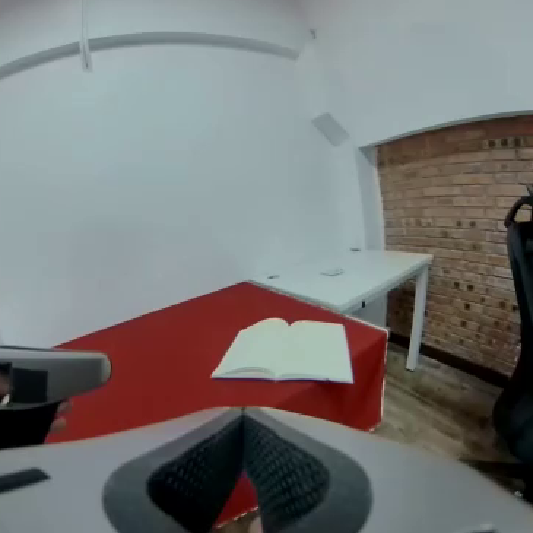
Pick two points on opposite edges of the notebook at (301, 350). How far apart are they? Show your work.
True span ≈ 29.2 cm
Endpoints: (227, 348), (347, 352)
Span in the image = √((347 − 227)² + (352 − 348)²) = 120 px
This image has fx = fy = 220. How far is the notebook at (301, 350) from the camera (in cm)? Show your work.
Distance from the camera = focal length × true span ÷ span in the image = 220 × 29.2 ÷ 120 = 53.5 cm
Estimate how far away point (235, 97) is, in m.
0.935
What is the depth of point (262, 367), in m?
0.428
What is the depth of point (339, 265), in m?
1.110
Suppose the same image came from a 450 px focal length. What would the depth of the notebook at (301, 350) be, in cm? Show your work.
Distance from the camera = focal length × true span ÷ span in the image = 450 × 29.2 ÷ 120 = 109.5 cm
